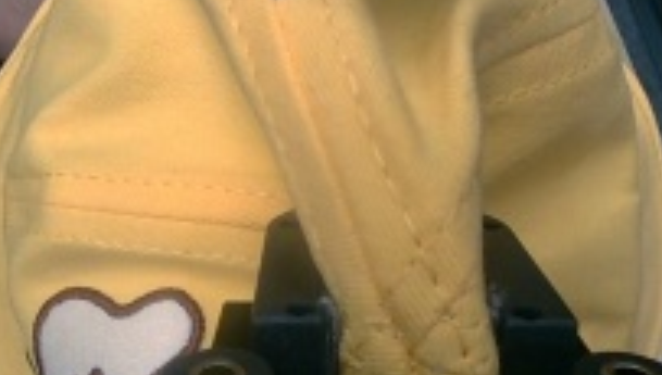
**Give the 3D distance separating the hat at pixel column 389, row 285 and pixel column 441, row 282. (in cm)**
About 0.6 centimetres apart.

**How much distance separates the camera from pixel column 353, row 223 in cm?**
Its depth is about 8.4 centimetres.

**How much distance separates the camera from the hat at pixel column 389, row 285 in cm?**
8.3 centimetres, roughly.

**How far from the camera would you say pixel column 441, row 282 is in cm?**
Depth: 8.2 centimetres.

